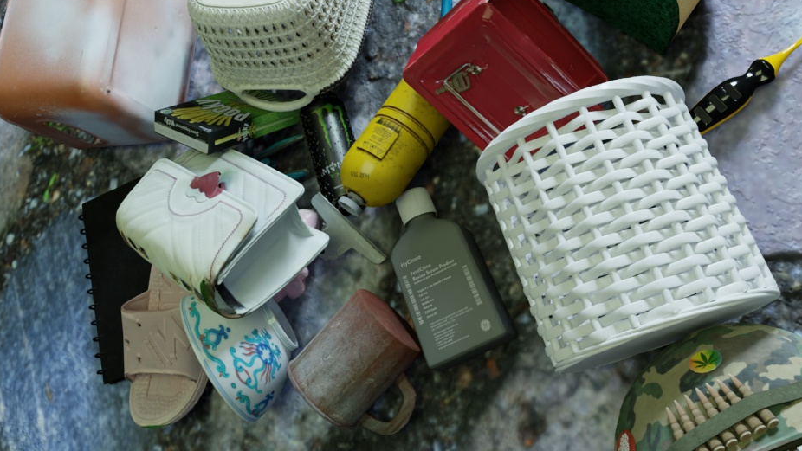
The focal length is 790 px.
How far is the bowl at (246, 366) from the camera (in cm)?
80.8
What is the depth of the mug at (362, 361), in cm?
77.2
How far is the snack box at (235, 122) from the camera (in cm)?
88.9
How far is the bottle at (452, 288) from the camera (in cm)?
78.9
